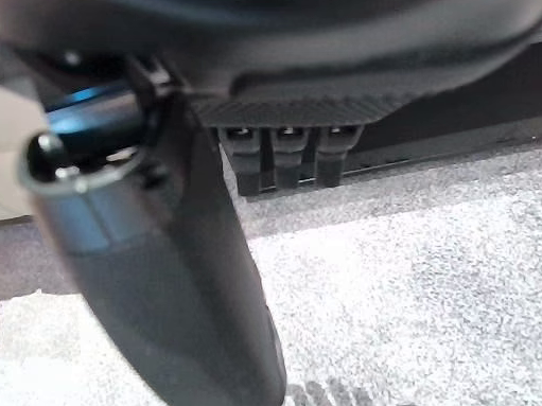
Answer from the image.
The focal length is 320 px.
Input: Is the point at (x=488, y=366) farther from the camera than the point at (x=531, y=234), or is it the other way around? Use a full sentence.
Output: Given the point at (x=488, y=366) and the point at (x=531, y=234), the farther one from the lens is the point at (x=531, y=234).
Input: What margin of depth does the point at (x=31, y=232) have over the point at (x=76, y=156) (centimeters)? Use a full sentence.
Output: The point at (x=31, y=232) is farther from the camera than the point at (x=76, y=156) by 53.5 centimetres.
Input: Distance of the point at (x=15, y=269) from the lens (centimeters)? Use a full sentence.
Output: From the lens, the point at (x=15, y=269) is about 55.0 centimetres away.
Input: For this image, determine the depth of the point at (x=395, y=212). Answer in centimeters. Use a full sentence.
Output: Along the camera's viewing axis, the point at (x=395, y=212) is 49.0 centimetres out.
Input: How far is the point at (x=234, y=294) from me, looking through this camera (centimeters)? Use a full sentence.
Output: The picture puts the point at (x=234, y=294) at a depth of 7.0 centimetres.
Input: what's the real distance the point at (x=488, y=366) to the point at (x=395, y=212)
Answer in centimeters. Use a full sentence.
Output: The actual distance between the point at (x=488, y=366) and the point at (x=395, y=212) is close to 22.0 centimetres.
